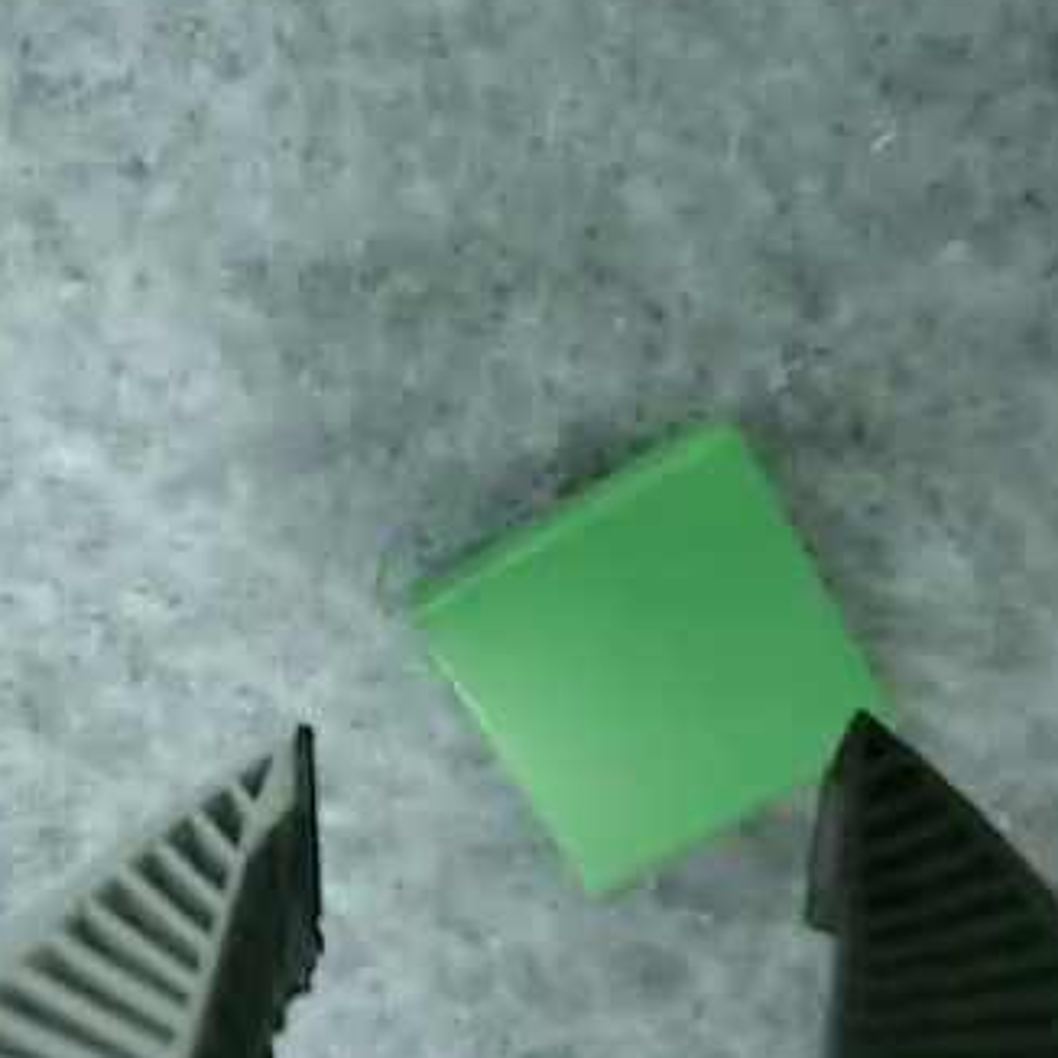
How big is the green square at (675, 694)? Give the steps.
Real size ≈ 3.6 cm
Edges: (564, 503), (746, 815)
Apparent size = sqrt((746 - 564)^2 + (815 - 503)^2) = 361 px
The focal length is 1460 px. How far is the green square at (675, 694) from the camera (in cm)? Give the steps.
Depth = focal length * real size / apparent size = 1460 * 3.6 / 361 = 14.6 cm
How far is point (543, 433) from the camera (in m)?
0.142
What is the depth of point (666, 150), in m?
0.136
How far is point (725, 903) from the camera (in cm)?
15.7
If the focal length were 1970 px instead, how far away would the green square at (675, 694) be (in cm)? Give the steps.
Depth = focal length * real size / apparent size = 1970 * 3.6 / 361 = 19.6 cm
